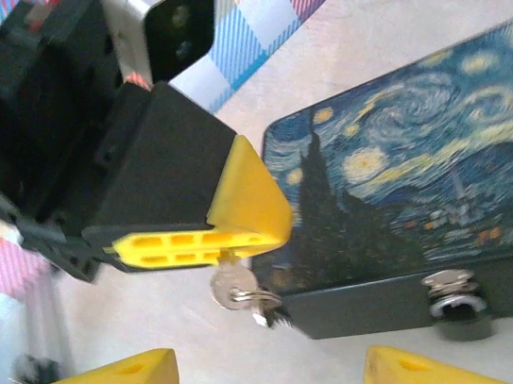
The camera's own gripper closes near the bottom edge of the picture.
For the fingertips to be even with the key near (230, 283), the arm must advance 4.1cm.
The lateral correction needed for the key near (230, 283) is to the left.
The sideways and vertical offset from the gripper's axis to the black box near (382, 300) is 6.9cm to the right and 6.6cm down.
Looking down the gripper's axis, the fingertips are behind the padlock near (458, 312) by 10.3cm.
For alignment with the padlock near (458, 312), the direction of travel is right.
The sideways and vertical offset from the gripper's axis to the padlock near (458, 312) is 11.1cm to the right and 6.7cm down.
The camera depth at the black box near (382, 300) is 22.2cm.
